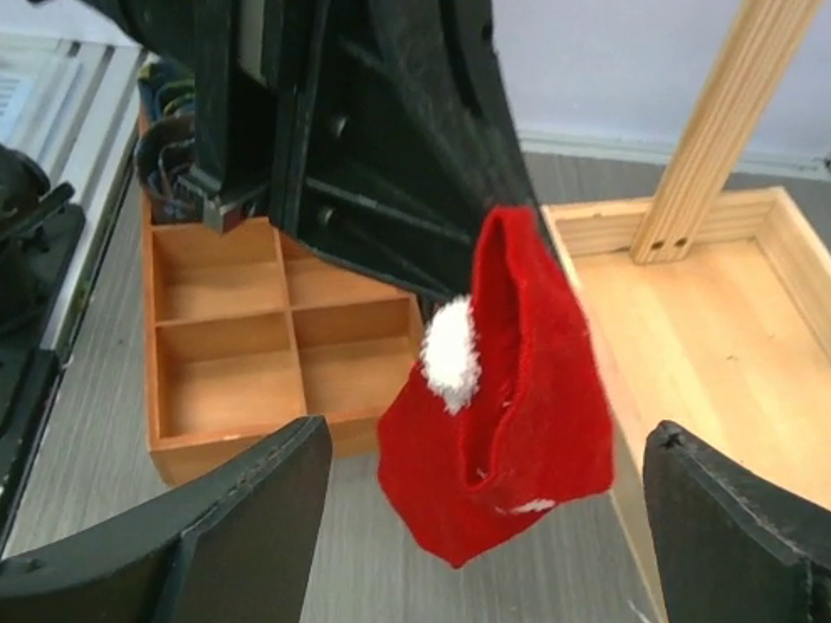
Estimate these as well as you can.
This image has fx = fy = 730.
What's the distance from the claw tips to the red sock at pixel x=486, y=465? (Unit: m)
approximately 0.022 m
